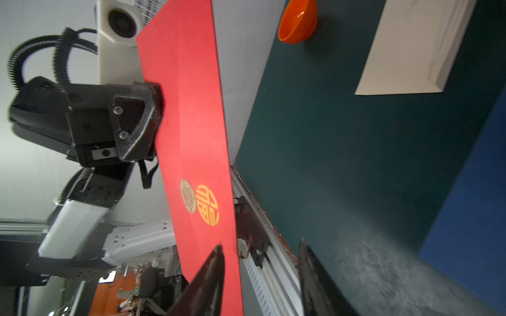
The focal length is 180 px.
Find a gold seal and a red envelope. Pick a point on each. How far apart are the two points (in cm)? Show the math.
Gold seal: at (187, 190), depth: about 13.5 cm
Red envelope: at (176, 42), depth: about 10.2 cm
Gap across the image: about 8.6 cm
Depth gap = 13.5 - 10.2 = 3.3 cm
Total distance = sqrt(gap across the image^2 + depth gap^2) = sqrt(8.6^2 + 3.3^2) = 9.2 cm
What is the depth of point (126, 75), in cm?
16.4
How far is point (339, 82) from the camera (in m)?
0.33
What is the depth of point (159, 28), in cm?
11.5
